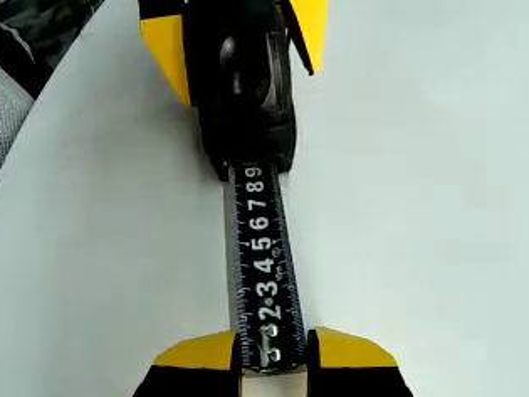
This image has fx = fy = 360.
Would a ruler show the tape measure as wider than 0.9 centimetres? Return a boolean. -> true
